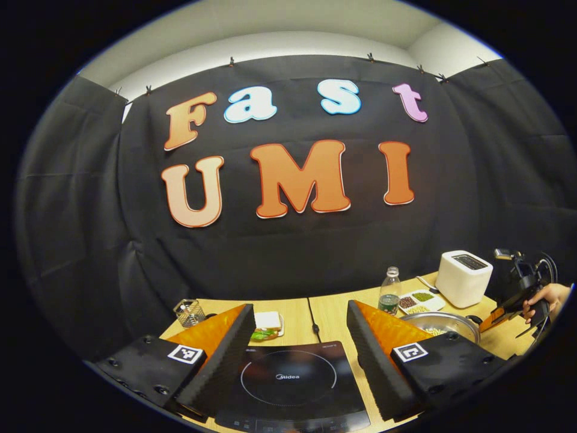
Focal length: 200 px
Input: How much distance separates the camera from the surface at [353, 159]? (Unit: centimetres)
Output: about 61.9cm
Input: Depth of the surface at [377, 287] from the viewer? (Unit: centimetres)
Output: about 70.0cm
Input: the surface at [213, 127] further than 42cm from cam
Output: yes
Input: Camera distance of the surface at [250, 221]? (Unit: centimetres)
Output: about 68.5cm
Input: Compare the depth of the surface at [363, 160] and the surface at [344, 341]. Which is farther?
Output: the surface at [363, 160]
